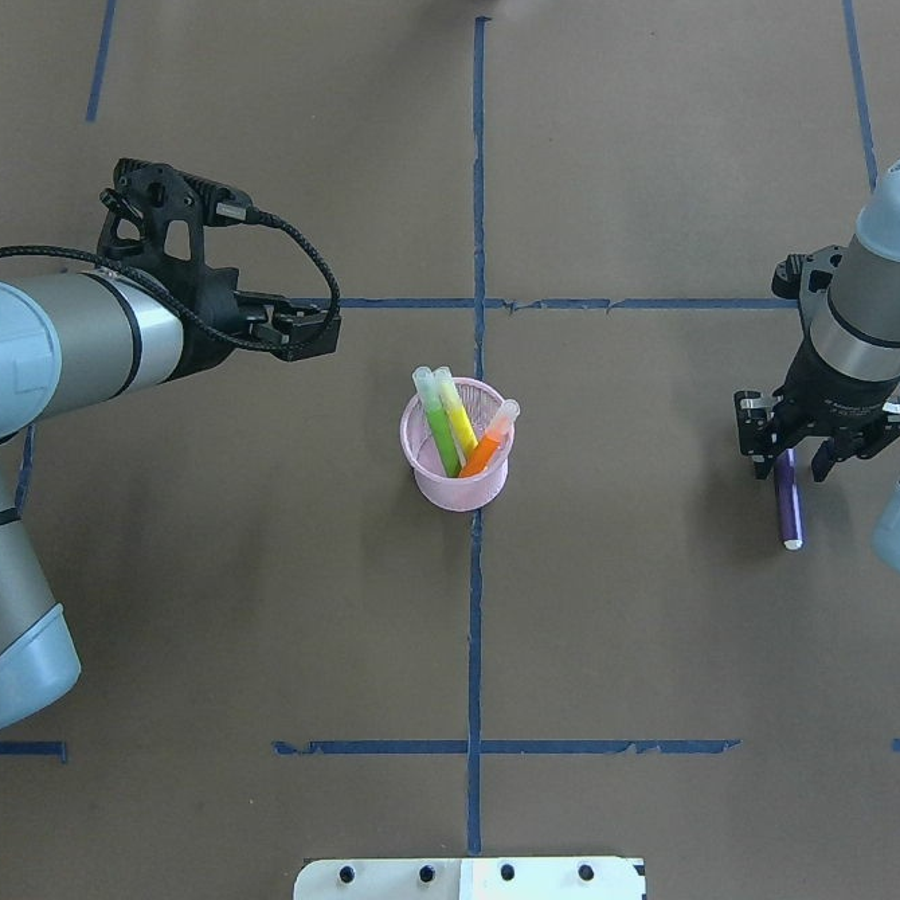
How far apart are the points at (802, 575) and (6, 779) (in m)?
0.671
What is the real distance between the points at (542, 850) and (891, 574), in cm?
37.5
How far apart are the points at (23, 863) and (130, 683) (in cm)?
14.8
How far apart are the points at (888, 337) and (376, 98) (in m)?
0.597
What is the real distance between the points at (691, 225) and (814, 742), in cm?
49.0
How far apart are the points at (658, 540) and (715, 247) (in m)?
0.304
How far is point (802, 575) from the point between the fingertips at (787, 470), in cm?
9.2
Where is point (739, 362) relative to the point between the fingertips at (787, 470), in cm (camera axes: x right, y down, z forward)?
-3.0, -9.9, 4.9
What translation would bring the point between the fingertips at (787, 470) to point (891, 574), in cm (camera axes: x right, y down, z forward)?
8.3, 8.8, -2.1
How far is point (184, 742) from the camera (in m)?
0.758
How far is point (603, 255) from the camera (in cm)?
92.3
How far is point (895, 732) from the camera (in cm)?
76.2
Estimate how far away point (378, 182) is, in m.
0.944
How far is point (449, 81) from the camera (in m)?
0.986
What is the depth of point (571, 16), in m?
1.024
